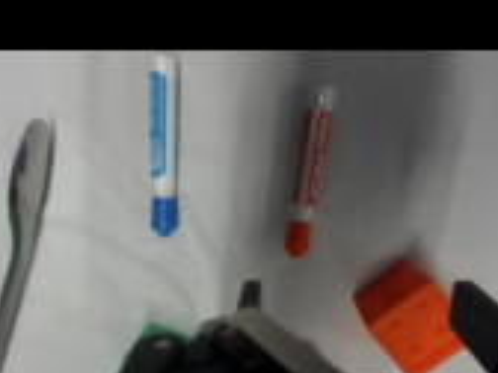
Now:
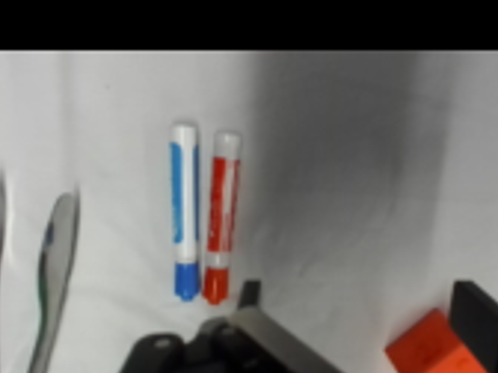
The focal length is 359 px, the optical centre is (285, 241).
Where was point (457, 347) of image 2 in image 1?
[420, 290]
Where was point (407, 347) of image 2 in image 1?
[374, 294]
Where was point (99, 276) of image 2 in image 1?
[73, 208]
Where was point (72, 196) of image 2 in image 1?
[47, 126]
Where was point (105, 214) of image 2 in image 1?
[80, 145]
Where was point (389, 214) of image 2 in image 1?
[363, 161]
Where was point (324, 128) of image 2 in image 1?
[302, 68]
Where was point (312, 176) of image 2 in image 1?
[288, 117]
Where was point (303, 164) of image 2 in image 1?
[280, 104]
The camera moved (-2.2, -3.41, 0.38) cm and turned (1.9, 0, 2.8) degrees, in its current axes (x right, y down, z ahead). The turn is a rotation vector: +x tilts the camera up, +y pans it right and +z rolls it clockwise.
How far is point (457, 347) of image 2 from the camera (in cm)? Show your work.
In image 1: (420, 290)
Lens distortion: small
With the camera's turn undone = (420, 290) rotated by (-1.9, 0, -2.8) degrees = (423, 295)
Disparity in y = 295 - 347 = -52 px
Pixels from centre = 295 - 241 = 54 px
Depth = (focal length * move down - pixels from centre * move ahead) / disparity = (359 * (-3.41) - 54 * 0.38) / (-52) = (-1224.19 - 20.52) / (-52) = -1244.71 / (-52) = 23.9 cm
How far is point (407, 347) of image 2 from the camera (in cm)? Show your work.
In image 1: (374, 294)
Lens distortion: small
With the camera's turn undone = (374, 294) rotated by (-1.9, 0, -2.8) degrees = (377, 302)
Disparity in y = 302 - 347 = -45 px
Pixels from centre = 302 - 241 = 61 px
Depth = (focal length * move down - pixels from centre * move ahead) / disparity = (359 * (-3.41) - 61 * 0.38) / (-45) = (-1224.19 - 23.18) / (-45) = -1247.37 / (-45) = 27.7 cm
